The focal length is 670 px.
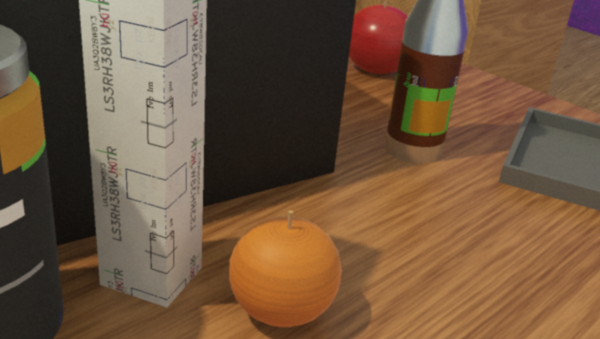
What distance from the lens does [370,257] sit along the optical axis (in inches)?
16.90

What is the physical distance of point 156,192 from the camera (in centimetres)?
33.7

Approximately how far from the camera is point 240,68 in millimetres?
429

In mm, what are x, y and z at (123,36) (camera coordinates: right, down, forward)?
(-80, -60, 304)

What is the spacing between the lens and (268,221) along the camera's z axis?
0.360m

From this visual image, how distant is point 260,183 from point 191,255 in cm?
11.2

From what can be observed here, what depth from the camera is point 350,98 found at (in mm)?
655

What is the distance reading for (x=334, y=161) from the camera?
1.698 feet

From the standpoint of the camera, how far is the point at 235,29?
41.3 cm

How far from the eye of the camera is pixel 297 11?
434 mm

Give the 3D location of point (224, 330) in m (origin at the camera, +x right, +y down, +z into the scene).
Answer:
(-0.041, 0.087, 0.361)

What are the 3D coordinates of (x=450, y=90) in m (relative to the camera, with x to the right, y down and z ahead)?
(0.118, -0.062, 0.524)

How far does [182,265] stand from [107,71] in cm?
12.0

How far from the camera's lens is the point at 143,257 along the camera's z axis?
361 millimetres
